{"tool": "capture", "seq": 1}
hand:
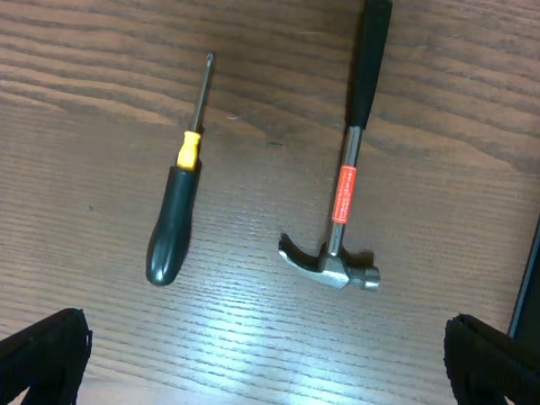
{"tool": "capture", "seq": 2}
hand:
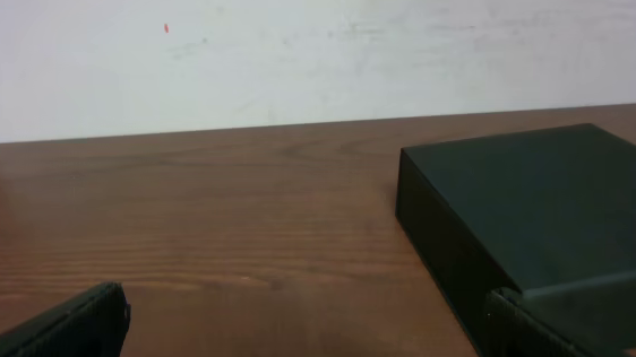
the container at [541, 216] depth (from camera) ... 25.5 centimetres
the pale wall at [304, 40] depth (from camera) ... 54.9 centimetres
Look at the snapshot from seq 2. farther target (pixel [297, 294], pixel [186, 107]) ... pixel [186, 107]
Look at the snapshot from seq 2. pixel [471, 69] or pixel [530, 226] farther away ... pixel [471, 69]
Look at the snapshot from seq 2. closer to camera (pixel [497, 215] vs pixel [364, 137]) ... pixel [497, 215]
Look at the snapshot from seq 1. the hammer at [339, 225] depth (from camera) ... 23.0 centimetres
